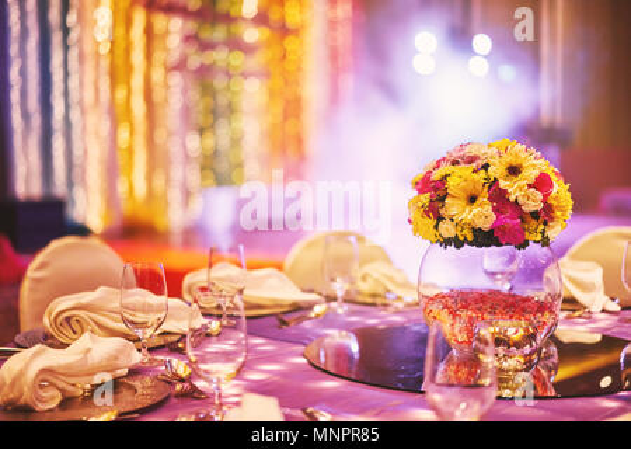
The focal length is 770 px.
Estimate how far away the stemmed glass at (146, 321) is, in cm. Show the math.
Endpoints: (143, 262), (143, 365)
Physical span ≈ 18.2 cm
Span in pixels = 365 − 262 = 103 px
Distance = focal length × physical span ÷ span in pixels = 770 × 18.2 ÷ 103 = 136.1 cm
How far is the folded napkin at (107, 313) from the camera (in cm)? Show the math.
Endpoints: (44, 313), (189, 318)
Physical span ≈ 30.3 cm
Span in pixels = √((189 − 44)² + (318 − 313)²) = 145 px
Distance = focal length × physical span ÷ span in pixels = 770 × 30.3 ÷ 145 = 160.9 cm
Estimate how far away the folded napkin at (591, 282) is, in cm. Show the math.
Endpoints: (565, 256), (593, 313)
Physical span ≈ 16.6 cm
Span in pixels = √((593 − 565)² + (313 − 256)²) = 64 px
Distance = focal length × physical span ÷ span in pixels = 770 × 16.6 ÷ 64 = 199.7 cm
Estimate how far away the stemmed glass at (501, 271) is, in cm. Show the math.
Endpoints: (504, 246), (504, 291)
Physical span ≈ 10.1 cm
Span in pixels = 291 − 246 = 45 px
Distance = focal length × physical span ÷ span in pixels = 770 × 10.1 ÷ 45 = 172.8 cm
